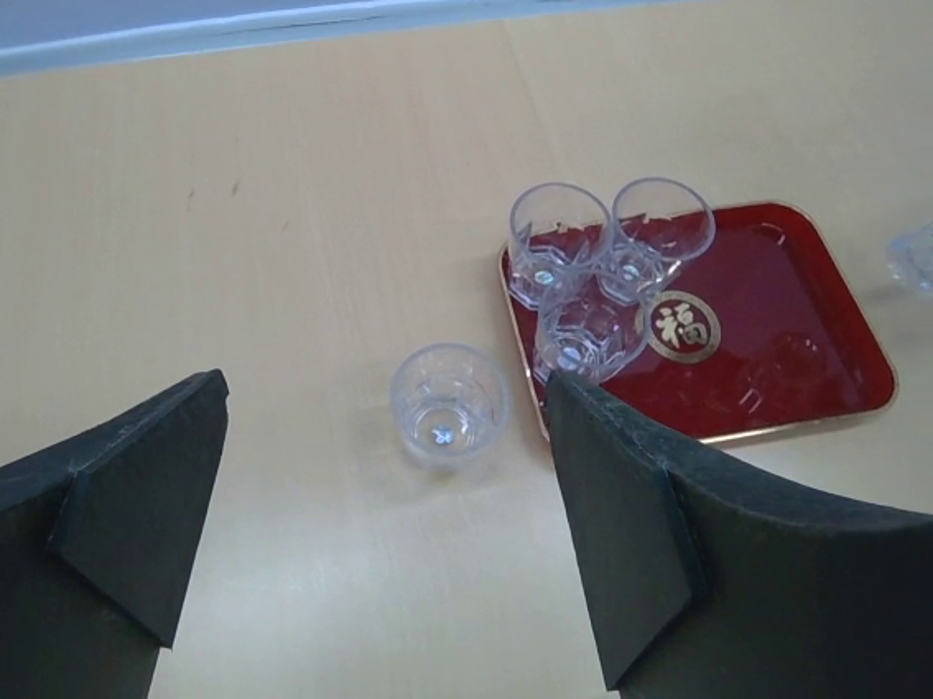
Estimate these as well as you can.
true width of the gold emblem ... 4.7 centimeters
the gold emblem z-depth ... 44.0 centimeters
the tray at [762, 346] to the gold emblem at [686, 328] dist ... 5.1 centimeters
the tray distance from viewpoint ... 43.5 centimeters
